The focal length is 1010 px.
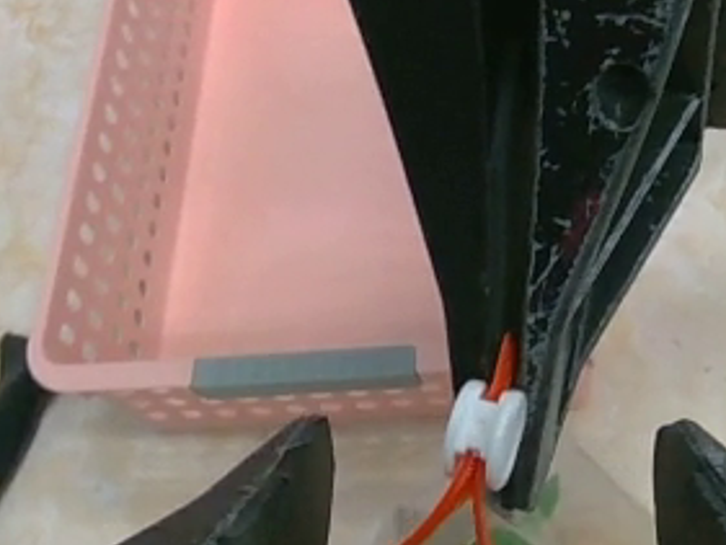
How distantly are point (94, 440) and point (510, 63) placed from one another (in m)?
0.357

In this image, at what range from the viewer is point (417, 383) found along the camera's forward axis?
0.348 m

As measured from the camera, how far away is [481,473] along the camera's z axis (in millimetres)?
157

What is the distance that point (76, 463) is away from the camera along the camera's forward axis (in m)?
0.449

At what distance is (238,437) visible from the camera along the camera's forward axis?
0.435 metres

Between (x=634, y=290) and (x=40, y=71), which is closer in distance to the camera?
(x=634, y=290)

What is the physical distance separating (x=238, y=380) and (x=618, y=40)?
0.248 m

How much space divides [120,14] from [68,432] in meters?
0.186

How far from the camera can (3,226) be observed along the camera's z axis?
1.723ft

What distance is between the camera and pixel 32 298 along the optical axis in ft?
1.636

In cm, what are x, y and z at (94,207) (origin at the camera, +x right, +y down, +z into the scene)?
(-10.8, -2.6, 42.8)

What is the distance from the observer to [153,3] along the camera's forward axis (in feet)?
1.636

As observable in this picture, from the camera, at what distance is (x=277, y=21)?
0.546 meters

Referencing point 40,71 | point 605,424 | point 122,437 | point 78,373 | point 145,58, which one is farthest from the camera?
point 40,71

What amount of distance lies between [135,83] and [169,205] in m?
0.057

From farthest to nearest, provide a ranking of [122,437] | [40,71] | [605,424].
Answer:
[40,71], [122,437], [605,424]

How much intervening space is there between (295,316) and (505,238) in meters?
0.309

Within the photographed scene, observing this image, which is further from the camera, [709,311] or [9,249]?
[9,249]

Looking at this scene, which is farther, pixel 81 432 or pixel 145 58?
pixel 145 58

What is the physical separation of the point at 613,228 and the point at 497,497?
0.161ft

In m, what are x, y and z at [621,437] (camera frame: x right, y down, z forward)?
(0.103, 0.066, 0.391)

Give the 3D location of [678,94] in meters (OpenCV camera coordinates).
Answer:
(0.053, -0.030, 0.166)

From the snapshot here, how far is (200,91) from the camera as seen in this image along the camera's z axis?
53.4 cm
